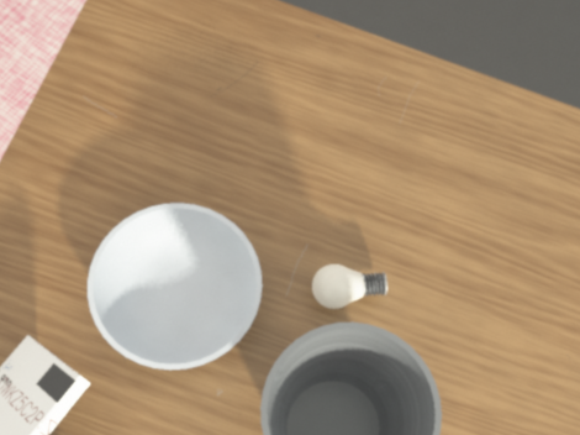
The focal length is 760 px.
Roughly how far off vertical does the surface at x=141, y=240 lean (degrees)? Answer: 40°.
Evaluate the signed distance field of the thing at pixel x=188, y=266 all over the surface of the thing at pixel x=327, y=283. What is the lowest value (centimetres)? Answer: 3.2 cm.
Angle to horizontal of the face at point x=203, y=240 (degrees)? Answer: 43°.
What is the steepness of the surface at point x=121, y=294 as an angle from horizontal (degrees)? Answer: 39°.
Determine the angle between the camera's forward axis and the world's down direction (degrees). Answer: 21°.
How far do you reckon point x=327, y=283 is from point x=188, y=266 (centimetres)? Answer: 8.4 cm.
